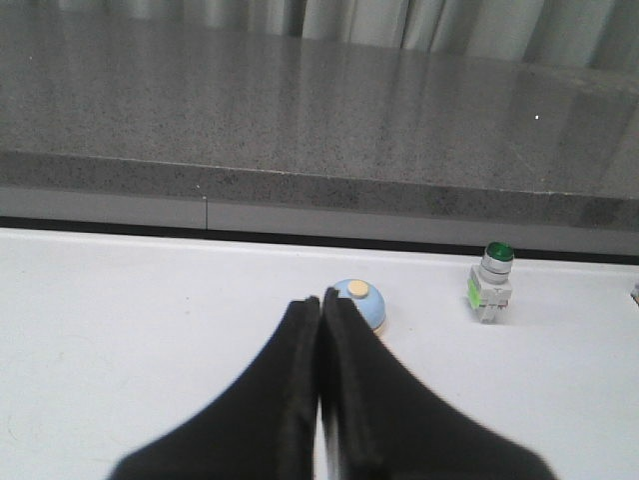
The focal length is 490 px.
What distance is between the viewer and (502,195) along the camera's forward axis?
53.1 centimetres

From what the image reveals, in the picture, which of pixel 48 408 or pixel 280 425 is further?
pixel 48 408

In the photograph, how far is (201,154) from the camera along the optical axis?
1.696 feet

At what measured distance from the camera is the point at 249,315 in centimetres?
46.1

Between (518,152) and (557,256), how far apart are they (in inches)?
5.40

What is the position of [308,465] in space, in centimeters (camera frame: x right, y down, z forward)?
(-0.2, 3.7, 7.3)

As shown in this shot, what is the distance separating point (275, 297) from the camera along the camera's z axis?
1.595ft

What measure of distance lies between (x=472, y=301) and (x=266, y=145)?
278 millimetres

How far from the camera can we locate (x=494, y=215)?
1.788 feet

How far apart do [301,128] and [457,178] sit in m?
0.20

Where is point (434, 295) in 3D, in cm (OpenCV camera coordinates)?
(12.1, 8.2, 51.7)

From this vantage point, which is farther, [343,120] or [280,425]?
[343,120]

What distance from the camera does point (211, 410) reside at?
0.07 meters

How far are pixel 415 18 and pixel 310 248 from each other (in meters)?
0.70

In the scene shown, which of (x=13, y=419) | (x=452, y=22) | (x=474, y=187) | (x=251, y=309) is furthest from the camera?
(x=452, y=22)

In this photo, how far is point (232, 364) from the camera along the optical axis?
413mm

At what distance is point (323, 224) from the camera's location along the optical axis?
558 mm

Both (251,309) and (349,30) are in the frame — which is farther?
(349,30)

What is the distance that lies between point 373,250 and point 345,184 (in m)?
0.11

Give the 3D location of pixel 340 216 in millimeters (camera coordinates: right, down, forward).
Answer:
(23, -1, 552)

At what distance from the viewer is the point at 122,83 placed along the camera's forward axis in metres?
0.67

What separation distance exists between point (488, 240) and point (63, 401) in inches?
17.86

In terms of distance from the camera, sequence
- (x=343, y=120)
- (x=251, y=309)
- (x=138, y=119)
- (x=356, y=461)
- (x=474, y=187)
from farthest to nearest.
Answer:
(x=343, y=120), (x=138, y=119), (x=474, y=187), (x=251, y=309), (x=356, y=461)
